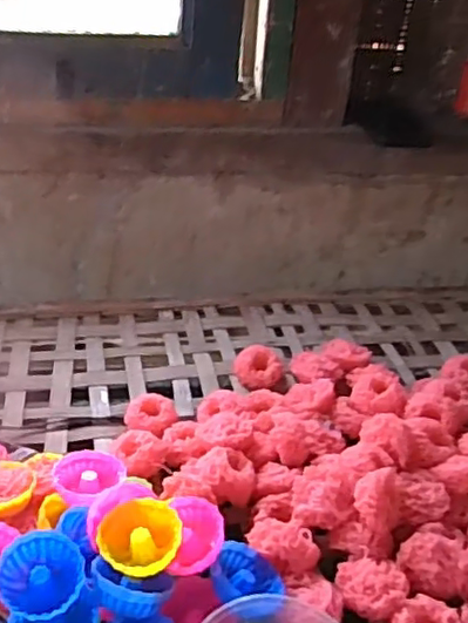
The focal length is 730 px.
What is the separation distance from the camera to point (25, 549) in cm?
50.7

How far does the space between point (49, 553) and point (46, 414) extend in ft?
0.836

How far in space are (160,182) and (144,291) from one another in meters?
0.162

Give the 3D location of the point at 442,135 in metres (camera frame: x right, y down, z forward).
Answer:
(0.291, -0.246, 1.051)

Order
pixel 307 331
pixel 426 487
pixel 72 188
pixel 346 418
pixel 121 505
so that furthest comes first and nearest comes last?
pixel 72 188, pixel 307 331, pixel 346 418, pixel 426 487, pixel 121 505

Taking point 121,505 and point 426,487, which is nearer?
point 121,505

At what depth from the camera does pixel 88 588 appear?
0.502 metres

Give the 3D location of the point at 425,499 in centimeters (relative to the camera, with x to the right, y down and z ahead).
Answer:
(16.4, 16.2, 63.9)

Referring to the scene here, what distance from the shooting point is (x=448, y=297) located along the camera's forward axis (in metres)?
0.998

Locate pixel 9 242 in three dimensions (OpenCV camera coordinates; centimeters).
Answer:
(-32.0, -9.9, 101.3)

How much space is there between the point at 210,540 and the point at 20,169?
2.037 feet

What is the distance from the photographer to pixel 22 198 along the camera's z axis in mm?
987

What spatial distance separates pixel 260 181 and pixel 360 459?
475 mm

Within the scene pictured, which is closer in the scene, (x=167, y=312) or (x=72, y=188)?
(x=167, y=312)

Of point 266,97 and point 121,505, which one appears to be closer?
point 121,505

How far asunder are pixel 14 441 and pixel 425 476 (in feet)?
1.269

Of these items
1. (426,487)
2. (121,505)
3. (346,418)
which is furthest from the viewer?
(346,418)

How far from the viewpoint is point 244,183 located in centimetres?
100.7

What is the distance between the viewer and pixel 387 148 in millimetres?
1037

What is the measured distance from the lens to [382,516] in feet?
1.986

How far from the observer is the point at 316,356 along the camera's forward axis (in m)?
0.822

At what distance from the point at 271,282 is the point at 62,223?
12.44 inches

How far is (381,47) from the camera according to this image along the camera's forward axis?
3.540 ft
